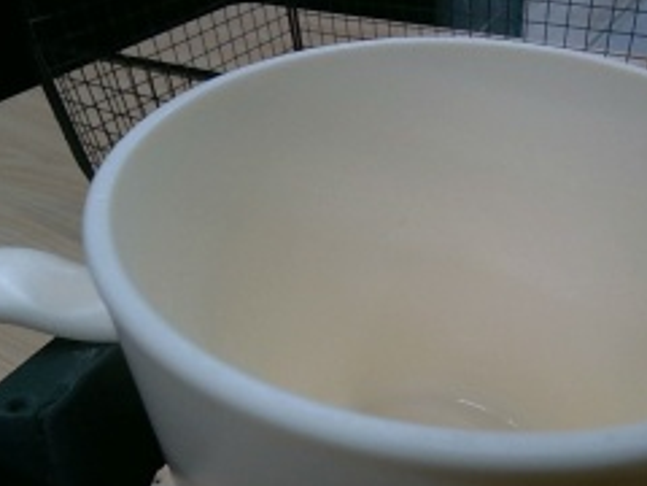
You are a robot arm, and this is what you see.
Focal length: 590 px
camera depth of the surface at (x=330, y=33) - 58.5 cm
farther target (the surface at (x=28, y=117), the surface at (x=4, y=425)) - the surface at (x=28, y=117)
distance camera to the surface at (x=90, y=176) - 36.3 cm
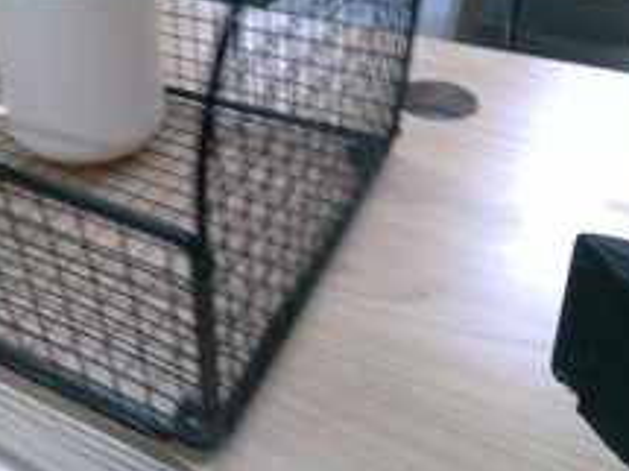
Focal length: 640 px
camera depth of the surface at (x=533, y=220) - 31.1 cm
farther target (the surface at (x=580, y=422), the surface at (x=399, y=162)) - the surface at (x=399, y=162)
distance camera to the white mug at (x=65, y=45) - 26.3 cm
